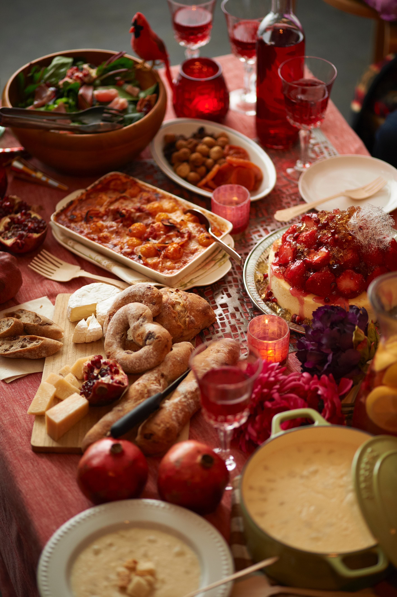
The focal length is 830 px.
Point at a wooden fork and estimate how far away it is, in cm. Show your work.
Position in the image: (348, 193)
Endpoints: (273, 217), (387, 181)
Apparent size = √((387 − 273)² + (217 − 181)²) = 120 px
Physical size ≈ 20.6 cm
Distance = focal length × physical size / apparent size = 830 × 20.6 / 120 = 142.5 cm
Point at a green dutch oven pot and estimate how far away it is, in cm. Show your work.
Position in the image: (302, 559)
Endpoints: (289, 412), (325, 587)
Apparent size = √((325 − 289)² + (587 − 412)²) = 179 px
Physical size ≈ 20.0 cm
Distance = focal length × physical size / apparent size = 830 × 20.0 / 179 = 92.7 cm
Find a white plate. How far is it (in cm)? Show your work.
Position in the image: (215, 129)
Endpoints: (155, 136), (274, 169)
Apparent size = √((274 − 155)² + (169 − 136)²) = 123 px
Physical size ≈ 23.4 cm
Distance = focal length × physical size / apparent size = 830 × 23.4 / 123 = 157.9 cm
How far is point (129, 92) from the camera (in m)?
1.599
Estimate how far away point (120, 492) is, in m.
1.009
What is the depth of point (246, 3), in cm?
166.9
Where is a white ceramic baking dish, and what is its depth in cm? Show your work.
Position in the image: (142, 267)
Endpoints: (52, 224), (230, 231)
Apparent size = √((230 − 52)² + (231 − 224)²) = 178 px
Physical size ≈ 28.6 cm
Distance = focal length × physical size / apparent size = 830 × 28.6 / 178 = 133.4 cm
